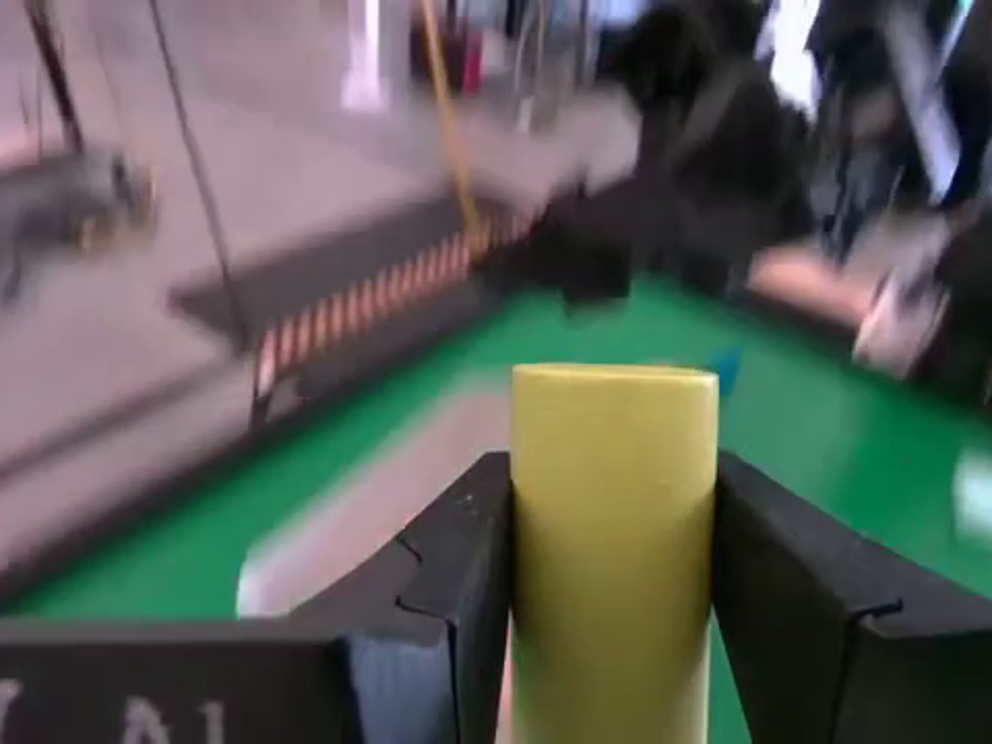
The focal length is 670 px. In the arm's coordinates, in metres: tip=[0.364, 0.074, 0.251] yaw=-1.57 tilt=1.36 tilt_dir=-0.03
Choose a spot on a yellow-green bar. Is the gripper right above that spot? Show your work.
Yellow-green bar: at (614, 525)
Where the gripper would land: below the picture
Gap right in the picture ≈ -0.003 m
Gap up in the picture ≈ -0.019 m (measured in the arm's xy plane; from this camera angle, the point appears above the landing spot)
Picture right, in the arm's axes = (cos(yaw), sin(yaw)) = (cos(-1.57), sin(-1.57)) = (0.001, -1.000)
Picture up, in the arm's axes = (-sin(yaw), cos(yaw)) = (1.000, 0.001)
Move = gap right · picture right + gap up · picture up = -0.003 · (0.001, -1.000) + (-0.019) · (1.000, 0.001) = (-0.019, 0.003) m
Target = tip + move = (0.364, 0.074) + (-0.019, 0.003) = (0.345, 0.077) m
Distance to move = √((-0.019)² + 0.003²) = 0.019 m
Lined up (within 0.02 m)? 0.019 < 0.02, so yes
